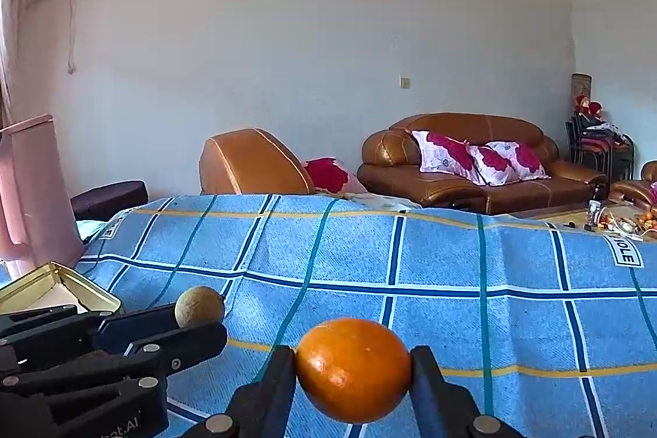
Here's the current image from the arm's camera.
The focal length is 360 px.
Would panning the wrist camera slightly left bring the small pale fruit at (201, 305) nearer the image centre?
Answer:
yes
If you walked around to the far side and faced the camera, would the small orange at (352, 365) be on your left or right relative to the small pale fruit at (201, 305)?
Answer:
left
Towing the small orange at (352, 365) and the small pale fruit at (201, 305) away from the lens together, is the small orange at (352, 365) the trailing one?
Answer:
yes
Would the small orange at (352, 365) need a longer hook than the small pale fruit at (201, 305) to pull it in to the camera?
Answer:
no
